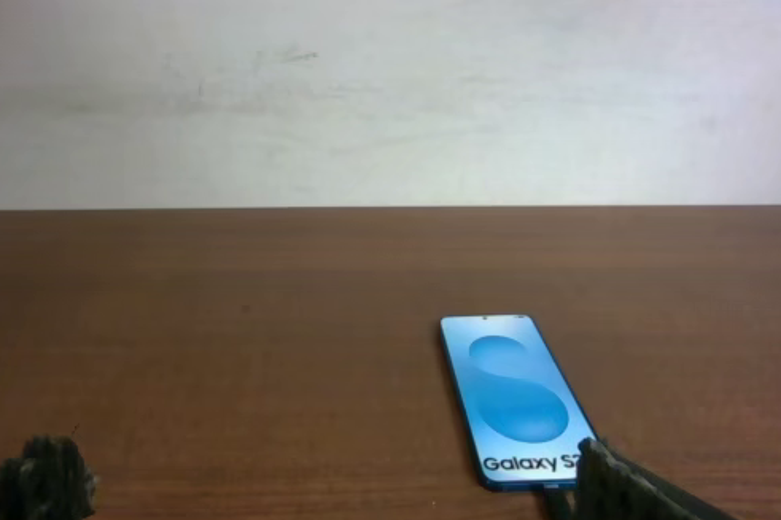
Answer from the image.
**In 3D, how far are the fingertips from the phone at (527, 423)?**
0.256 m

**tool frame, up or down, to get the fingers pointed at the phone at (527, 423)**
down

